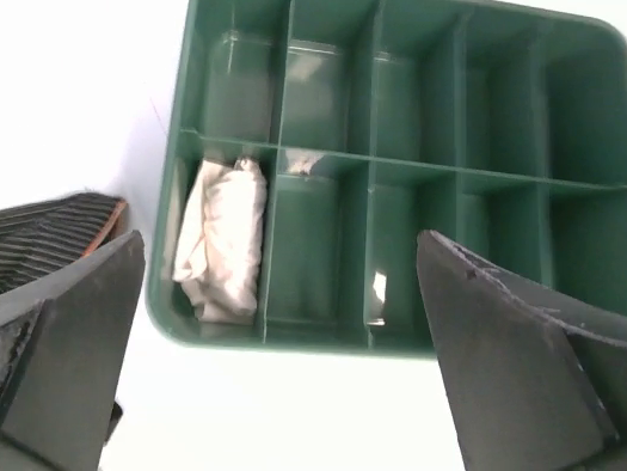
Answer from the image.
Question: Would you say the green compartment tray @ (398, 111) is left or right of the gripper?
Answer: right

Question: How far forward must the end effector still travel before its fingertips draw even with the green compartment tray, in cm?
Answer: about 20.6 centimetres

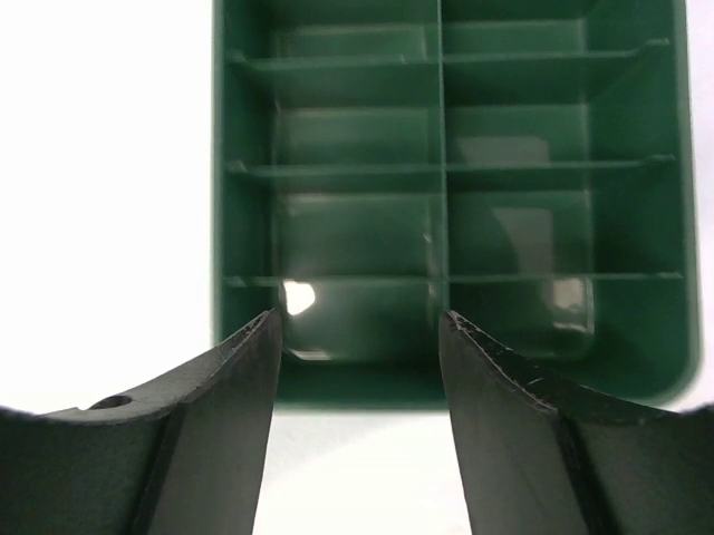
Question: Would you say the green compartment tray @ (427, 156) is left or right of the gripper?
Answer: right

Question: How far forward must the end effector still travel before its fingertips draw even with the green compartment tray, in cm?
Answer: about 16.9 centimetres

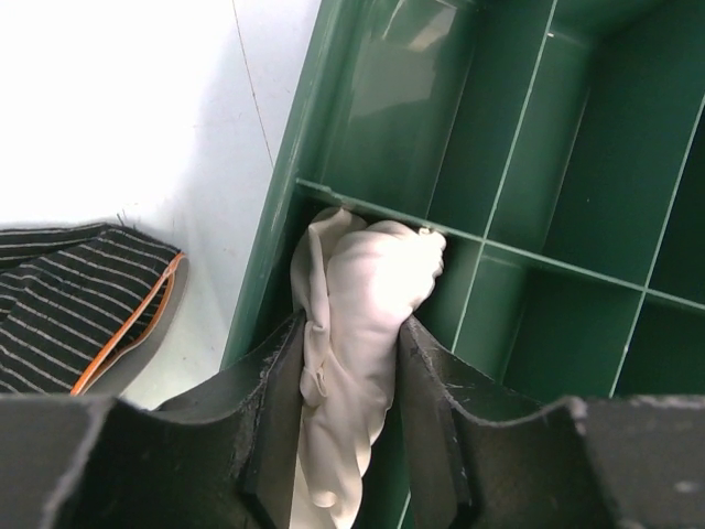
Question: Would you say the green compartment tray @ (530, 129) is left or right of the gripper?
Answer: right

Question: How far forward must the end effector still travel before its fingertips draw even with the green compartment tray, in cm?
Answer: about 9.3 centimetres

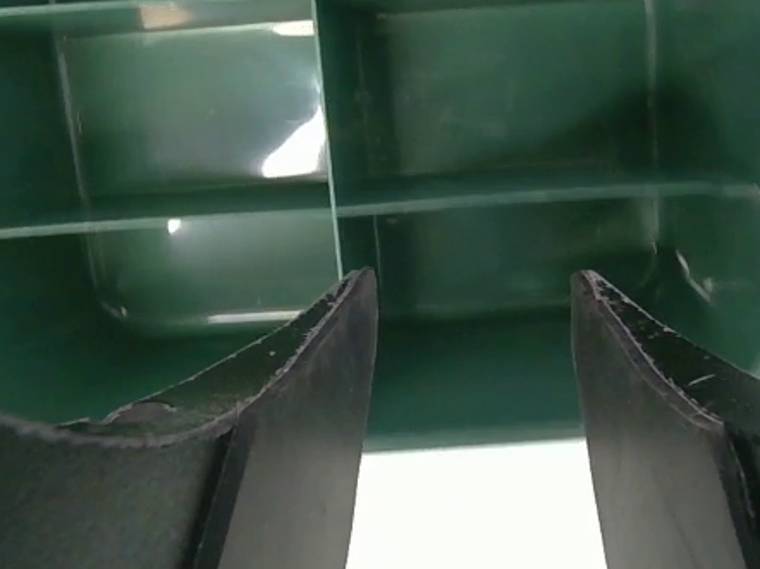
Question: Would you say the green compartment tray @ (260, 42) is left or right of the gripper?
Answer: left

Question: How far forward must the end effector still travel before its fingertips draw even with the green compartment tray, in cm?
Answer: about 12.2 centimetres

